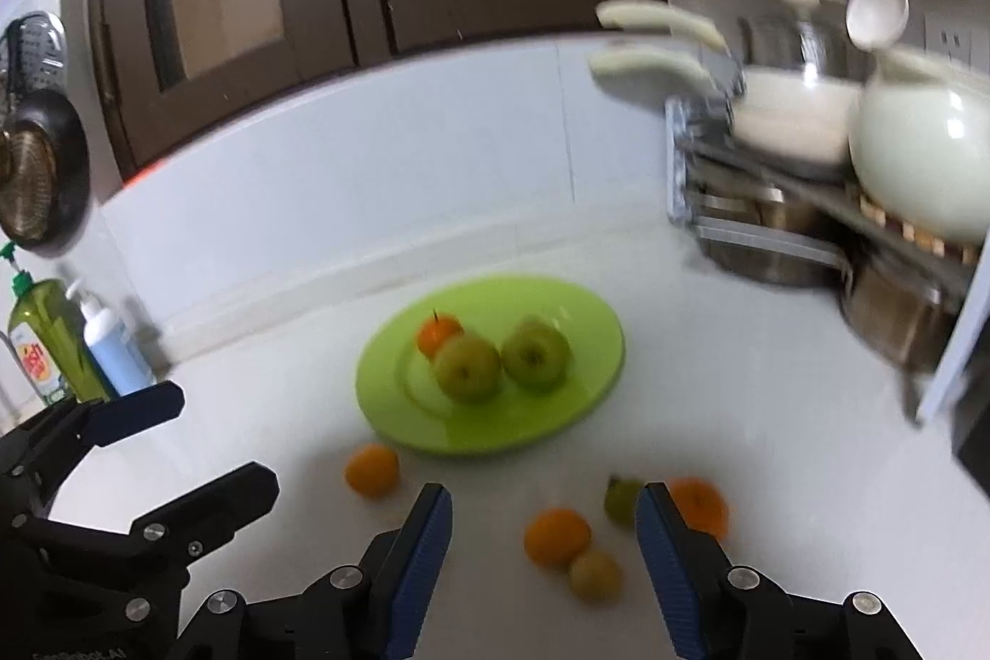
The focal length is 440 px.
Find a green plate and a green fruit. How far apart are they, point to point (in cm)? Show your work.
Green plate: pixel (402, 402), depth ≈ 32.7 cm
Green fruit: pixel (466, 363), depth ≈ 30.3 cm
Gap in the image plane ≈ 6.2 cm
Depth gap = 32.7 − 30.3 = 2.4 cm
Straight-line distance = √(gap in the image plane² + depth gap²) = √(6.2² + 2.4²) = 6.6 cm
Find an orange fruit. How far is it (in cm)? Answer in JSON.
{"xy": [558, 535], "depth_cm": 21.6}
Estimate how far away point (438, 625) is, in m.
0.205
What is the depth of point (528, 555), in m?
0.220
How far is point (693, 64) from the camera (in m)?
0.348
